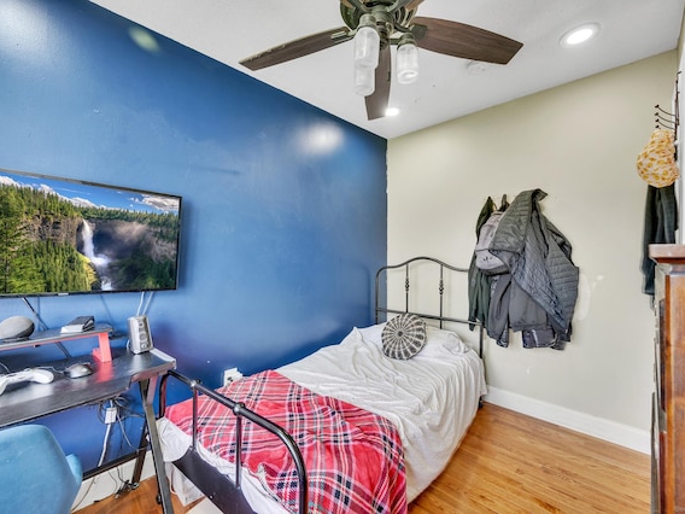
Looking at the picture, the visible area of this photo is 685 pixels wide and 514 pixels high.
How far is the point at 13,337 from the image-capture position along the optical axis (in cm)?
129

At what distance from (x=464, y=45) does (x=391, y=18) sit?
39cm

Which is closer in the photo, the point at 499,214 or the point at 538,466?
the point at 538,466

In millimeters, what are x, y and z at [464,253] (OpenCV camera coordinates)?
(1121, -27, 2774)

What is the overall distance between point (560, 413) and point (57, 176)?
11.5ft

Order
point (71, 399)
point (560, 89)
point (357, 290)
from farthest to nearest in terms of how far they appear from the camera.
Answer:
point (357, 290), point (560, 89), point (71, 399)

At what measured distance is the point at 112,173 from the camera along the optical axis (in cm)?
169

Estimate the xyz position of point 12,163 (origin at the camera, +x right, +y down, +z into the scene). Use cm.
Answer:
(-148, -42, 144)

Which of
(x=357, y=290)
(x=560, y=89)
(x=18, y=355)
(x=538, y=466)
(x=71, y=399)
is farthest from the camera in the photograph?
(x=357, y=290)

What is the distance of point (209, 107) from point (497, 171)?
2275 millimetres

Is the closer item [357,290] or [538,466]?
[538,466]

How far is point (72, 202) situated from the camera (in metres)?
1.50

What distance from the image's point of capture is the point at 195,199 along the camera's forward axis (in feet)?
6.58

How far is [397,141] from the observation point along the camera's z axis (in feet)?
10.9

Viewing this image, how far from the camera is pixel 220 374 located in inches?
83.3

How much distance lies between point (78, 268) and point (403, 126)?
2.75 m

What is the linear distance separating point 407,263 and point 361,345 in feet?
3.24

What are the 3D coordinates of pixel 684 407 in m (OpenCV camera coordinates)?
(0.50, 0.22, 0.44)

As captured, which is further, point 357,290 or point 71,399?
point 357,290

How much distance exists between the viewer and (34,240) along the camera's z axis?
1410mm

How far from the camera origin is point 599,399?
215 cm

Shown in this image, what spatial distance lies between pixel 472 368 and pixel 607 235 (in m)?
1.34

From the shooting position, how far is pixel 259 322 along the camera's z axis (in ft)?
7.65
